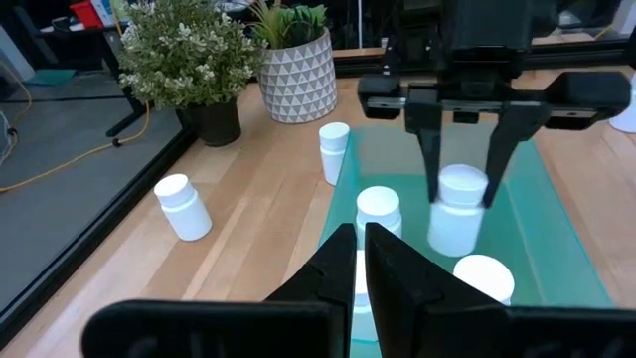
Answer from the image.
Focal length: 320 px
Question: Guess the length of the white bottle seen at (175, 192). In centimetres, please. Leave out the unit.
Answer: 7.8

